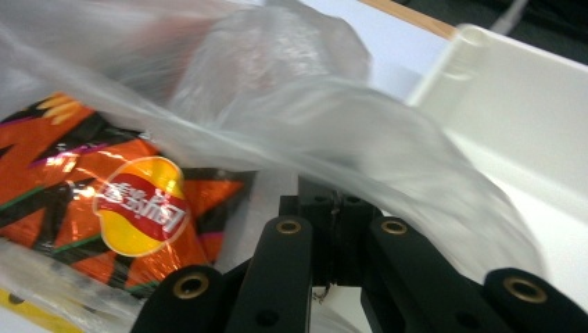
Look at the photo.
Compute the depth of the orange packet at 103,188 in camera coordinates. Report lengths in m. Answer in a sentence.
Seen from the camera, the orange packet at 103,188 lies at a depth of 0.143 meters.
How far is the point at 333,278 from where the picture was taken in m? Answer in a sentence.
In camera coordinates, the point at 333,278 has a depth of 0.082 meters.
Camera distance of the point at 508,290 in m? Answer in a sentence.
The camera is separated from the point at 508,290 by 0.053 meters.
In terms of distance to the camera, which is greater: the point at 149,135 or the point at 290,293? Answer in a sentence.
Comparing the point at 149,135 with the point at 290,293, the object at greater depth is the point at 149,135.
What depth would a depth sensor at the camera report for the point at 569,147 in m? Answer in a sentence.
The z-distance from the camera to the point at 569,147 is 0.198 meters.
